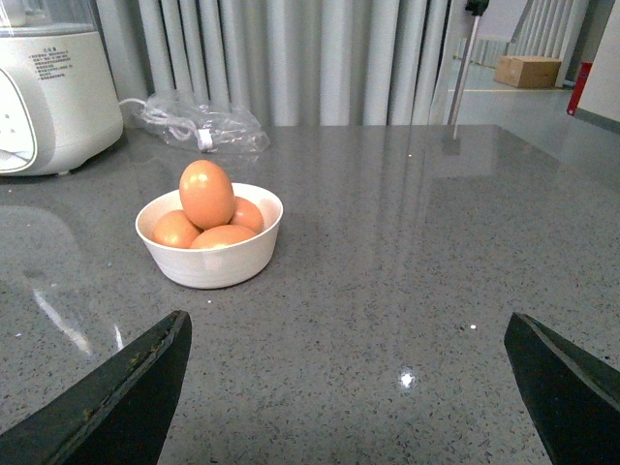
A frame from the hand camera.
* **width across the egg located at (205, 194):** 42 mm
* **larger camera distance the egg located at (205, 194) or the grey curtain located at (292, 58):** The grey curtain
